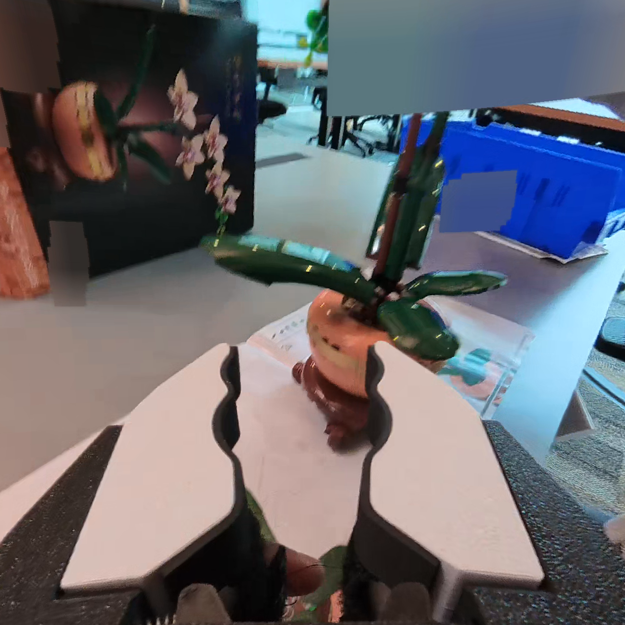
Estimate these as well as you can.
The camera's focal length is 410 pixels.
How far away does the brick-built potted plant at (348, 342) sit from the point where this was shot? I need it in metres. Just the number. 0.201
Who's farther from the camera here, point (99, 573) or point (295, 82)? point (295, 82)
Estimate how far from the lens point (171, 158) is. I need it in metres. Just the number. 0.386
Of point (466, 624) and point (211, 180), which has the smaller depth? point (466, 624)
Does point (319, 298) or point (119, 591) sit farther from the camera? point (319, 298)
